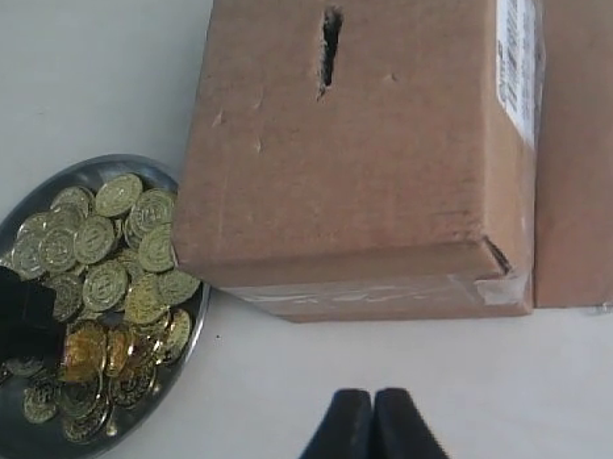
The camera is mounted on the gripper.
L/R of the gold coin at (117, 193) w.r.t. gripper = left
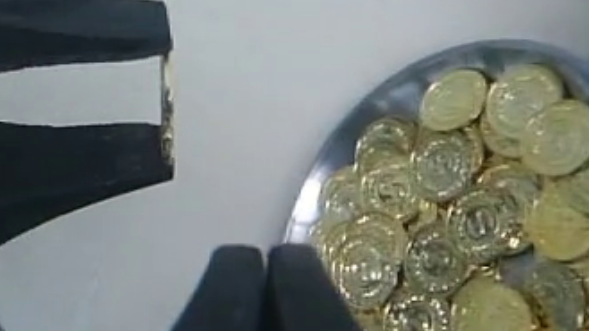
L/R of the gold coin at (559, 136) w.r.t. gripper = right
